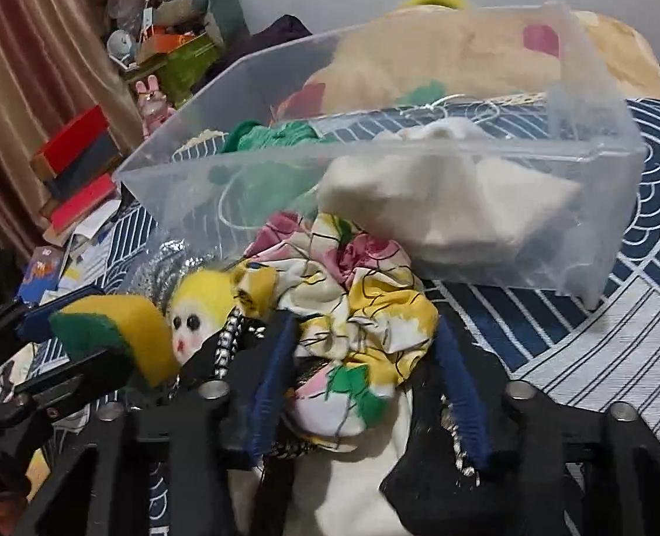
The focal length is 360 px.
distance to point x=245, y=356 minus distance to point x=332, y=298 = -2.2 centimetres
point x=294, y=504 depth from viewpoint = 10.5 centimetres
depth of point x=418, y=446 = 8.5 centimetres
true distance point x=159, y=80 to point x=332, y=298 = 163.8 centimetres
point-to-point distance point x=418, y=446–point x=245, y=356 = 5.2 centimetres
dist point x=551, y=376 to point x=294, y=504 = 10.0 centimetres
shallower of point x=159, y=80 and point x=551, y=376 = Point x=551, y=376
